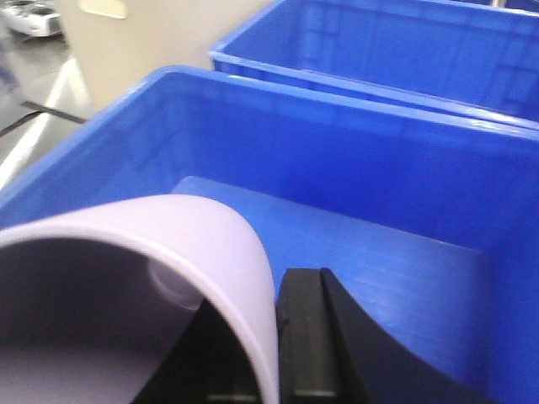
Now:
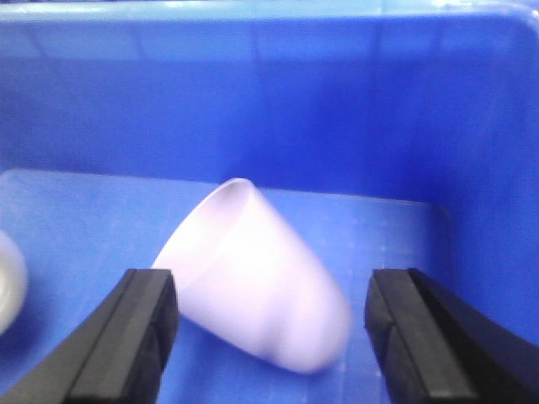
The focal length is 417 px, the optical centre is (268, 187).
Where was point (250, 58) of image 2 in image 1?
[395, 136]
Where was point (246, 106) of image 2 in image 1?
[379, 163]
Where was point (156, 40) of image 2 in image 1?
[343, 116]
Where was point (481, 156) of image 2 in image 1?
[520, 219]
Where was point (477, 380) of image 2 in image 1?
on the gripper
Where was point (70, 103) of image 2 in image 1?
[266, 141]
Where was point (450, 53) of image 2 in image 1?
[512, 155]
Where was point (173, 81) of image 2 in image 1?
[341, 140]
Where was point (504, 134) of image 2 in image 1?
[537, 205]
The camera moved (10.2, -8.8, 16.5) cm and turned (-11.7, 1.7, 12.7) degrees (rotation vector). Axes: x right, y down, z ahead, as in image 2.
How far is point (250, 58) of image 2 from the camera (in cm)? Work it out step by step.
Same point in image 1: (395, 136)
Lens distortion: small
Corrected for the turn = (395, 136) rotated by (11.7, -1.7, -12.7) degrees = (364, 20)
Parallax in x = 364 − 250 = 114 px
Pixels from centre = 364 − 268 = 96 px
Depth = (focal length × move right − pixels from centre × move ahead) / parallax = (417 × 10.2 − 96 × 16.5) / 114 = (4253.4 − 1584) / 114 = 2669.4 / 114 = 23.4 cm
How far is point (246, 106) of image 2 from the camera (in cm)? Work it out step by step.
Same point in image 1: (379, 163)
Lens distortion: small
Corrected for the turn = (379, 163) rotated by (11.7, -1.7, -12.7) degrees = (352, 53)
Parallax in x = 352 − 246 = 106 px
Pixels from centre = 352 − 268 = 84 px
Depth = (focal length × move right − pixels from centre × move ahead) / parallax = (417 × 10.2 − 84 × 16.5) / 106 = (4253.4 − 1386) / 106 = 2867.4 / 106 = 27.1 cm
